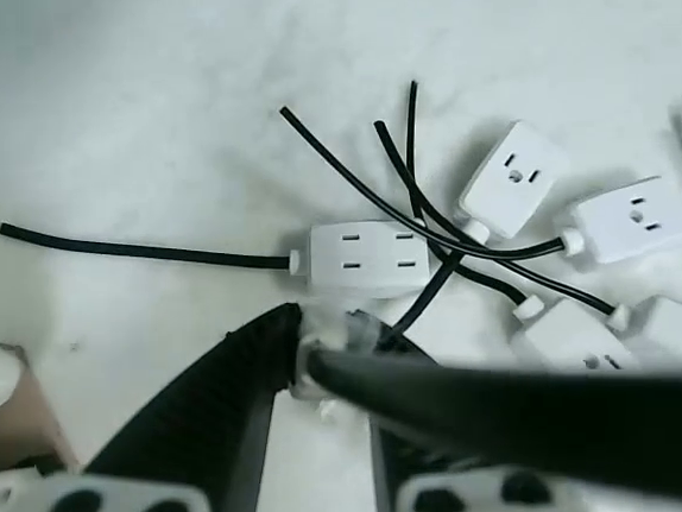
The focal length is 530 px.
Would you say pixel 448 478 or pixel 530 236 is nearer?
pixel 448 478

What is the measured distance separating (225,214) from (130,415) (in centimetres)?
9.0

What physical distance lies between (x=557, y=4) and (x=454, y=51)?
63 mm

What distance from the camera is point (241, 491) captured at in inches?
3.45

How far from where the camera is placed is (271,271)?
22.9 centimetres

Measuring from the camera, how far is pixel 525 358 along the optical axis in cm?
20.4

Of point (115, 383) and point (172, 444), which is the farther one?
point (115, 383)

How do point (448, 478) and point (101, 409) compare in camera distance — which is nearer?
point (448, 478)

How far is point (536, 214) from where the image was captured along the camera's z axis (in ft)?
0.775

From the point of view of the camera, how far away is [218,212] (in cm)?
23.8

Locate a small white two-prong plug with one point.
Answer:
[315, 360]

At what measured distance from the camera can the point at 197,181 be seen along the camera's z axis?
24.3 cm

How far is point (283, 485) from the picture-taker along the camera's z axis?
20.1 centimetres

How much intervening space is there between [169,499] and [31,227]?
201mm

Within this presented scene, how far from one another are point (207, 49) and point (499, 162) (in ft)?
0.503

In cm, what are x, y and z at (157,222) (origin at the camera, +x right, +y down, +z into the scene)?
(-8.0, -1.5, 23.7)

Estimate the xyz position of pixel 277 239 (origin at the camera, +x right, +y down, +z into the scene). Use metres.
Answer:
(-0.028, -0.007, 0.234)

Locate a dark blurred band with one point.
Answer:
[529, 416]

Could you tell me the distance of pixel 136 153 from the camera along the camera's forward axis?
0.813ft
